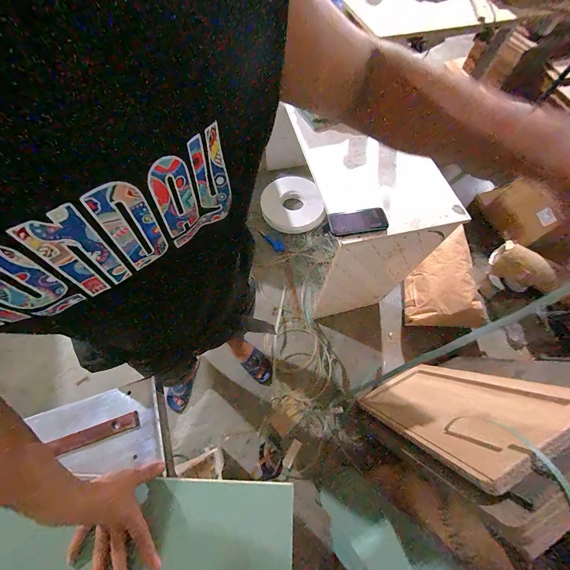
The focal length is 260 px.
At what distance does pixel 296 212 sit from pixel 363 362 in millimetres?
1035

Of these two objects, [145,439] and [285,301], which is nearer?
[145,439]

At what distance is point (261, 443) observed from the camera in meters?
1.19

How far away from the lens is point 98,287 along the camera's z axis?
0.25m

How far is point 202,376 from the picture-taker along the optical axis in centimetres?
132.2

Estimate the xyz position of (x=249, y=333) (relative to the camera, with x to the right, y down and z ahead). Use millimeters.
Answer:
(-189, 259, 1393)

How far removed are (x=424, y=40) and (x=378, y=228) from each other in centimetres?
135.2

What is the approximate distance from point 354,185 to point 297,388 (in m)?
0.95

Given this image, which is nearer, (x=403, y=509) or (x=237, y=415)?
(x=403, y=509)

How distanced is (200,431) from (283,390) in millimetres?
413

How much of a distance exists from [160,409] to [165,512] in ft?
0.56

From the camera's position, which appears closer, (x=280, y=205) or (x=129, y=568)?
(x=129, y=568)

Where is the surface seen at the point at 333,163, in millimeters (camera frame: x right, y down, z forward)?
(167, -424, 913)

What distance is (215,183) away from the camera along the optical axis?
0.27 metres

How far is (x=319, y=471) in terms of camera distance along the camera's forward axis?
3.670ft

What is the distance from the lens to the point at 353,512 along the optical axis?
0.95m

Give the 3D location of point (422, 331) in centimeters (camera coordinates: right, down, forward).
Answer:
(71.6, 24.5, 136.6)

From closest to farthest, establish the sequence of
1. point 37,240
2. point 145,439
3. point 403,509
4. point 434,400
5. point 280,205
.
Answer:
point 37,240, point 145,439, point 403,509, point 434,400, point 280,205

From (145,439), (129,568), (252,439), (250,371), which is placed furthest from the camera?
(250,371)

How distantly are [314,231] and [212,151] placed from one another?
5.014 feet

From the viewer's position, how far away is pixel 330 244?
1676mm

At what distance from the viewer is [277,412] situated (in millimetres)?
1255

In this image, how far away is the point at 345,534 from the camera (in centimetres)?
91.3
